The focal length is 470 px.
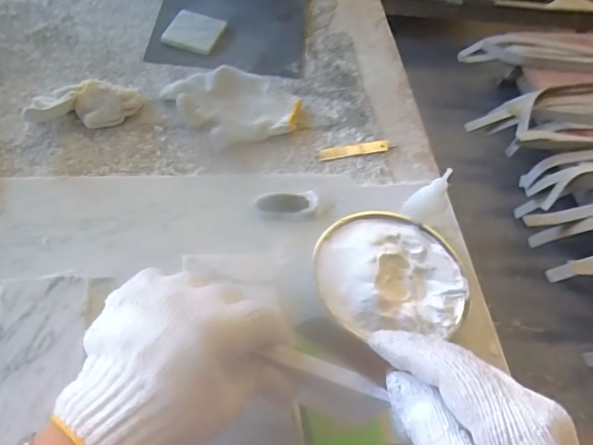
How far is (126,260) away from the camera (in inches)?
18.43

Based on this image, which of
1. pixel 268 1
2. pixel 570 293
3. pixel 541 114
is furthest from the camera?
pixel 541 114

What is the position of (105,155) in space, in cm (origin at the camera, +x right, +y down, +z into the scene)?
(-23.3, -8.1, 55.5)

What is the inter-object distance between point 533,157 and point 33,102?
1572 millimetres

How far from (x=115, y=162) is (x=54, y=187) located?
7.7cm

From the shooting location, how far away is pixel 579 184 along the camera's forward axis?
5.223 feet

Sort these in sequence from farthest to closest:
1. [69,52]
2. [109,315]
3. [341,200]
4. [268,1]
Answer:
[268,1] > [69,52] > [341,200] > [109,315]

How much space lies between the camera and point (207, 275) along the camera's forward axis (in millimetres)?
371

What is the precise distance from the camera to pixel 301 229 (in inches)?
20.71

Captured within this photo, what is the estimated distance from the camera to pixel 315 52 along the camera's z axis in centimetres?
71.9

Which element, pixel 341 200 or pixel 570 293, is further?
pixel 570 293

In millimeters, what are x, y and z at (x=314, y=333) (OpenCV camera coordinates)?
(10, 70, 300)

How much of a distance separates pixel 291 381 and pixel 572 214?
1.510 metres

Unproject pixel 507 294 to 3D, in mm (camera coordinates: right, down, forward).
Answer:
(686, 240, 1661)

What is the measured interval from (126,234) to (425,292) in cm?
30.9

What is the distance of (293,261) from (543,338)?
4.470 ft

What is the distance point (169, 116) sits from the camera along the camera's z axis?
60.5 centimetres

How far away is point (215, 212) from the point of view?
51.5 cm

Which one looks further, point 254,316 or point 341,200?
point 341,200

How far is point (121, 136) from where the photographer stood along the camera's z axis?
0.576 m

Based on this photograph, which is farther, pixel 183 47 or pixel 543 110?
pixel 543 110

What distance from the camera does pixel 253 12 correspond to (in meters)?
0.729

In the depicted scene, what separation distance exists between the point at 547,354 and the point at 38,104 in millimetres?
1583
